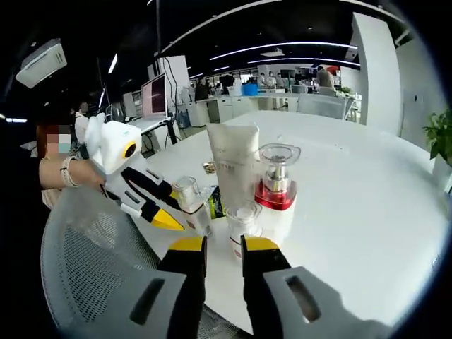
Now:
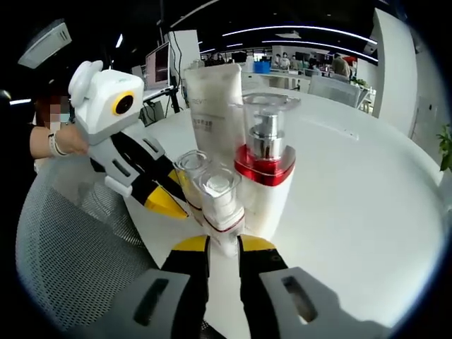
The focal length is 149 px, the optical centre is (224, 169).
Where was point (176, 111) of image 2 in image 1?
[173, 142]
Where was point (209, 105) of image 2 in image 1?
[231, 154]
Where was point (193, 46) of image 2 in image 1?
[183, 72]
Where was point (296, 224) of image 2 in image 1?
[300, 236]
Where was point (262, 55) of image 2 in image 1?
[248, 76]
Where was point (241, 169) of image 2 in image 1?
[259, 200]
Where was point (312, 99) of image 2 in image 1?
[302, 118]
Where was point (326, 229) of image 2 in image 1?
[326, 236]
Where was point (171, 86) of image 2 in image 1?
[169, 117]
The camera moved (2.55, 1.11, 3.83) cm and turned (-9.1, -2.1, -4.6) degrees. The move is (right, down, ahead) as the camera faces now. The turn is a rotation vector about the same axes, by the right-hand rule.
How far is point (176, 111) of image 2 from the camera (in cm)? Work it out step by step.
In image 1: (173, 142)
Lens distortion: too large to triangulate
Depth ≈ 83.4 cm
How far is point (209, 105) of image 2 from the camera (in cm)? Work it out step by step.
In image 1: (231, 154)
Lens distortion: small
Corrected for the turn = (231, 154) rotated by (9.1, 2.1, 4.6) degrees = (239, 130)
Shift in x = 239 − 209 = 30 px
Pixels from centre = 239 − 224 = 15 px
Depth = (focal length × move right − pixels from centre × move ahead) ÷ shift = (149 × 2.55 − 15 × 3.83) ÷ 30 = (379.95 − 57.45) ÷ 30 = 322.5 ÷ 30 = 10.8 cm
